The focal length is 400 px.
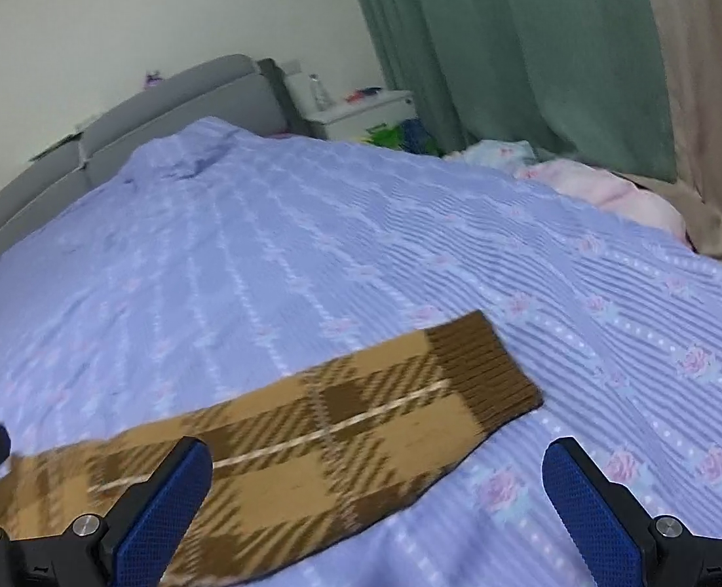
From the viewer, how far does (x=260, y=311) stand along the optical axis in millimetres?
357

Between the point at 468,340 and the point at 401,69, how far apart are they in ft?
6.093

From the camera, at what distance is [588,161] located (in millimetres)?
996

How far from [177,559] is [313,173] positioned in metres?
0.596

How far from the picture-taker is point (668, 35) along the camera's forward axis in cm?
61.2

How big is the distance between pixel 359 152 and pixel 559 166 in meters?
0.587

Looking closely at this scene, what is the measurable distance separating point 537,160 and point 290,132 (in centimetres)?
104.8

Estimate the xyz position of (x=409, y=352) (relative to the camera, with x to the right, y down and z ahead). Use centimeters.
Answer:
(3.1, 3.8, 25.8)

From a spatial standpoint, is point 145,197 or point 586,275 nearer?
point 586,275

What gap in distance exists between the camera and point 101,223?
1025mm

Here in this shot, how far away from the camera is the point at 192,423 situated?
26.0cm

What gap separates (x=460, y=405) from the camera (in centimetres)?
21.7

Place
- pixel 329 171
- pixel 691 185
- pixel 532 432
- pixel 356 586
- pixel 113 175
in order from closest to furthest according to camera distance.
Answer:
pixel 356 586 → pixel 532 432 → pixel 329 171 → pixel 691 185 → pixel 113 175

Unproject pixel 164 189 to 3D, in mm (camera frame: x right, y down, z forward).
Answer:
(-526, -286, 973)

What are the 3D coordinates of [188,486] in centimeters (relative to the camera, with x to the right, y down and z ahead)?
(-4.5, 4.9, 8.9)

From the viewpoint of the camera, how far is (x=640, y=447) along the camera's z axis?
0.163 m

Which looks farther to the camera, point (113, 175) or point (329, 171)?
point (113, 175)

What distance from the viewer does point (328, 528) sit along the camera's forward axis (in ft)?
0.589

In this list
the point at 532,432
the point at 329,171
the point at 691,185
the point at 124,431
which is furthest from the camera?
the point at 691,185

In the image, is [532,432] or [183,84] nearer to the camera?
[532,432]

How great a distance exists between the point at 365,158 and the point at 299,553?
1.968 feet

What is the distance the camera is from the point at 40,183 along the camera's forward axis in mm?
1351

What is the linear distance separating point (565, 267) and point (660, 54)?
0.923 m
